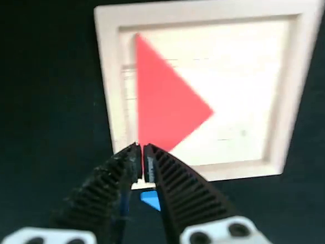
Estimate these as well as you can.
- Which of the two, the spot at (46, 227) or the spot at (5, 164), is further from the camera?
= spot at (5, 164)
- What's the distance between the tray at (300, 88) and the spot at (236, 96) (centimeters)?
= 4.6
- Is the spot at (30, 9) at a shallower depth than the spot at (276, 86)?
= Yes
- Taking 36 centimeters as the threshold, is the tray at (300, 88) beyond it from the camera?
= No
